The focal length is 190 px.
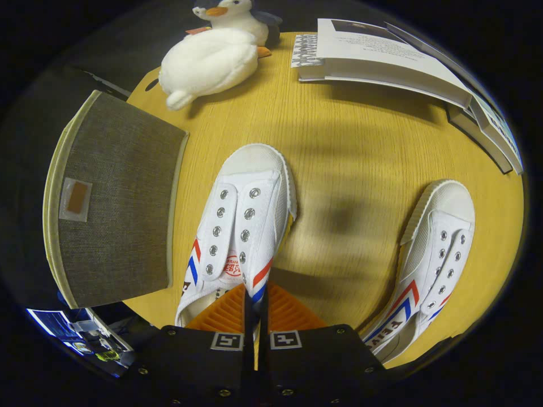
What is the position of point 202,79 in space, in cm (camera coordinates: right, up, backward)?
(-8.7, 19.4, -18.2)

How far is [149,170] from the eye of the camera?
19.3 cm

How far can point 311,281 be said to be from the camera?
18.3 cm

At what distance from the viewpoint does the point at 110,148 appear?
0.426 feet

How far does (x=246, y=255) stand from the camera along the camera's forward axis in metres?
0.124

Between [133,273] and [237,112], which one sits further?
[237,112]

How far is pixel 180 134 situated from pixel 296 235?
0.236 metres

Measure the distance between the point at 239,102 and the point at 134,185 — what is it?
20.0 centimetres

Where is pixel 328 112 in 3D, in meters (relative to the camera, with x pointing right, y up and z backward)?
(0.073, 0.131, -0.199)

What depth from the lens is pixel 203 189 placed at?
23.7 centimetres

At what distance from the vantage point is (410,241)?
0.422 feet

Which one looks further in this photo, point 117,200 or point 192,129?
point 192,129

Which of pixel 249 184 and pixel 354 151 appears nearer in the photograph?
pixel 249 184

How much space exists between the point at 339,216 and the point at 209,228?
0.421 feet

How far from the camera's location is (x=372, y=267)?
16.6 cm

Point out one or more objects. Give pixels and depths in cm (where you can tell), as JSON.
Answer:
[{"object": "white plush duck", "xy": [208, 62]}, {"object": "table", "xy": [370, 147], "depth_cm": 18.1}, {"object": "storage box", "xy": [115, 198], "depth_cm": 14.6}]

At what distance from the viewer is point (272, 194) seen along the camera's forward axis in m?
0.132

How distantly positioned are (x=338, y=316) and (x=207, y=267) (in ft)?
0.533
